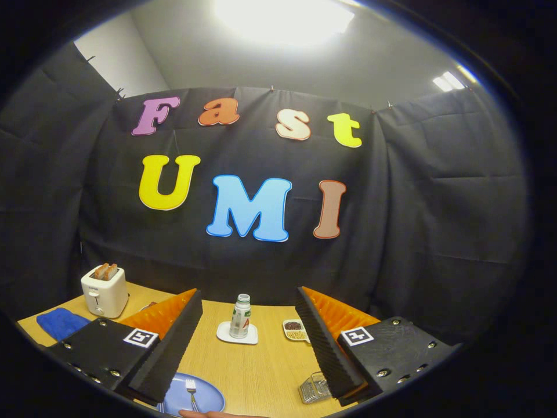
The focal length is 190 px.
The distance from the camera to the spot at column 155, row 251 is 720 mm.
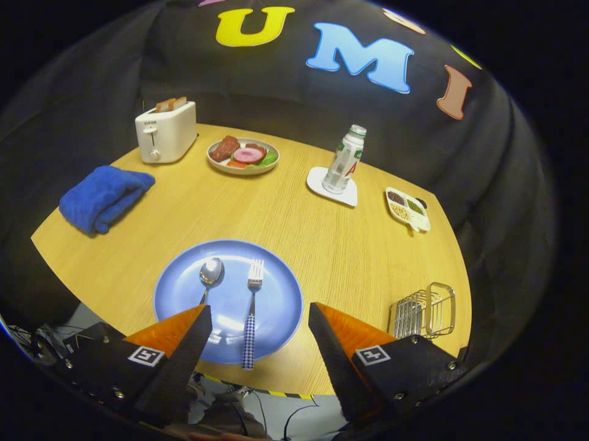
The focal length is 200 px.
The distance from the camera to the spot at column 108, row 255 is 225 mm.
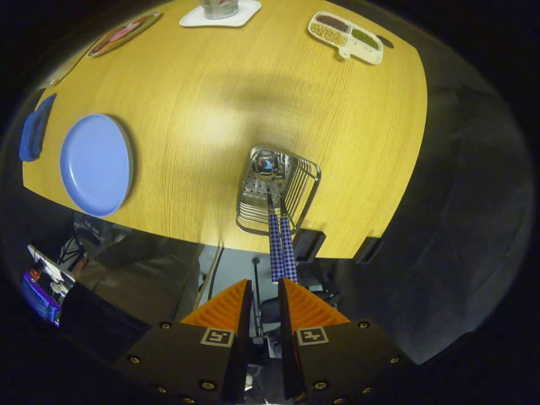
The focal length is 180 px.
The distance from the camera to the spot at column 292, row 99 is 242 mm.
